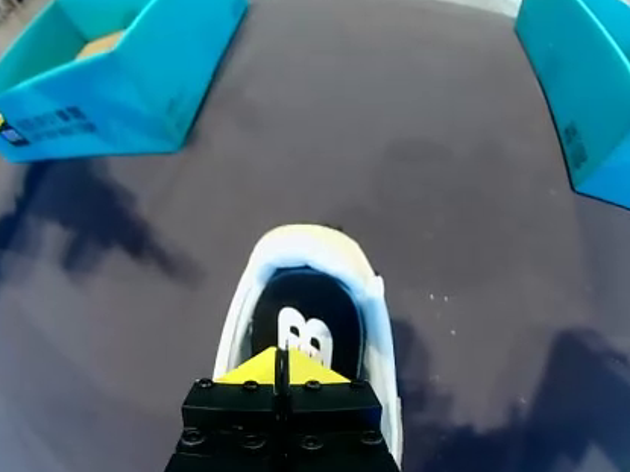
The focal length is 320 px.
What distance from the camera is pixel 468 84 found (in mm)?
302

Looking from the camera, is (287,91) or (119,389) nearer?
(119,389)

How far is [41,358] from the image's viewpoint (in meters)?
0.229

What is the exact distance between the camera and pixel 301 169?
27.7cm

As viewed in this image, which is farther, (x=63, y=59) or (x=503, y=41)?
(x=63, y=59)

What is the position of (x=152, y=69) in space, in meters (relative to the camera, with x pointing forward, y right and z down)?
(0.221, -0.136, -0.145)

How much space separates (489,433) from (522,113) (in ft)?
1.042

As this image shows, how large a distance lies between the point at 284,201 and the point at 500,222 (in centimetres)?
18.9

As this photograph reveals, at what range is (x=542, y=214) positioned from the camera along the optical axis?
243 millimetres

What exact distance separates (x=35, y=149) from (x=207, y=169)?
0.923 feet

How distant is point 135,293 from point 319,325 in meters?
0.188

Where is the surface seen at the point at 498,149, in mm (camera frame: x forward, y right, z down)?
(269, 182, -83)

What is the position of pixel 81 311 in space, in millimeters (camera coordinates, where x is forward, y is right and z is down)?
(245, -226, 76)

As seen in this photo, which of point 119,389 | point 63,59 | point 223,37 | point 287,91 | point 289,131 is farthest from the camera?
point 63,59

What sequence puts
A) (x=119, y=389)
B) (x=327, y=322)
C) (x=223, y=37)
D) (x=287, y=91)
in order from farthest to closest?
(x=223, y=37) → (x=287, y=91) → (x=119, y=389) → (x=327, y=322)

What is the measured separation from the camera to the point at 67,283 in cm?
25.7

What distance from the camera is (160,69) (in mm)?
233

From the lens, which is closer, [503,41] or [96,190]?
[96,190]

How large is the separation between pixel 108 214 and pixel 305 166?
20.8 centimetres

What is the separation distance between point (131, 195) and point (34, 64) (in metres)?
0.383

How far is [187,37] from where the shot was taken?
26.3 centimetres

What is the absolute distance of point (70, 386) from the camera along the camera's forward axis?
0.218 meters

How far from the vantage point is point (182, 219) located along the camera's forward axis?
10.60 inches
